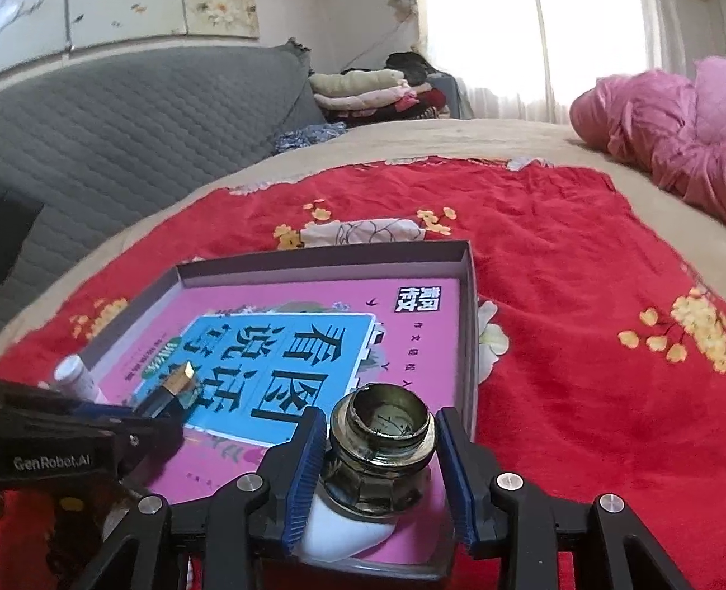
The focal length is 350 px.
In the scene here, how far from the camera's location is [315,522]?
0.10 m

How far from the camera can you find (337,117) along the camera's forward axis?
5.771ft

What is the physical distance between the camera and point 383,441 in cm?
9.7

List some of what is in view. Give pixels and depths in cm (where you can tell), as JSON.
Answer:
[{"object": "uncapped glass jar", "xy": [381, 447]}, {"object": "white earbud case", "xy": [339, 537], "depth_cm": 9.6}, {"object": "grey padded headboard", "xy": [138, 128], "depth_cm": 76.3}, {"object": "shallow grey box tray", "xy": [328, 257], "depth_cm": 28.7}, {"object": "red floral cloth", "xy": [585, 335], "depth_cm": 17.9}, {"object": "white-capped bottle", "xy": [74, 374]}]

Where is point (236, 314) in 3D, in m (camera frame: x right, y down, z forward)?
(-0.106, 0.015, 0.276)

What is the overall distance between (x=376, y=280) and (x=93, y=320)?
13.51 inches

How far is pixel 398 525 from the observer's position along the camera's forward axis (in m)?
0.11

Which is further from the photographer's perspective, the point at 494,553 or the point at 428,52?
the point at 428,52

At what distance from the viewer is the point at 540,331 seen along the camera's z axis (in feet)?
0.62

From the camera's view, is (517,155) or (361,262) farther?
(517,155)

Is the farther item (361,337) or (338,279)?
(338,279)

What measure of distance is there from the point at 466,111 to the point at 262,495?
2826mm

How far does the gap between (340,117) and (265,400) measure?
1.89m

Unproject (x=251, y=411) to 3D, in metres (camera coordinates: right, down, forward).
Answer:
(-0.064, 0.064, 0.180)

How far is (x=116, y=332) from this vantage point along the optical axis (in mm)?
260

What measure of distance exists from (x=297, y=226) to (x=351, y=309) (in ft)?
0.69

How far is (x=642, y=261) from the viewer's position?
0.25 meters

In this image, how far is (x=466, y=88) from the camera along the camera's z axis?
2260 mm
